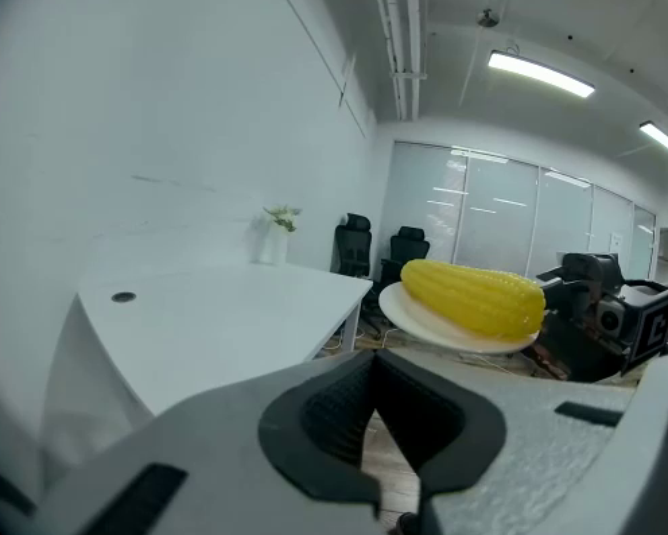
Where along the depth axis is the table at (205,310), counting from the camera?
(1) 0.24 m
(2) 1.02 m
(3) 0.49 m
(3)
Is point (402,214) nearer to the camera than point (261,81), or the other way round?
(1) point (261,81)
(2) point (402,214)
(1)
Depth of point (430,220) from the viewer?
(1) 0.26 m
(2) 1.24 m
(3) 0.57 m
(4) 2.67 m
(4)
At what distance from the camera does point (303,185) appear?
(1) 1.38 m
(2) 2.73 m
(1)
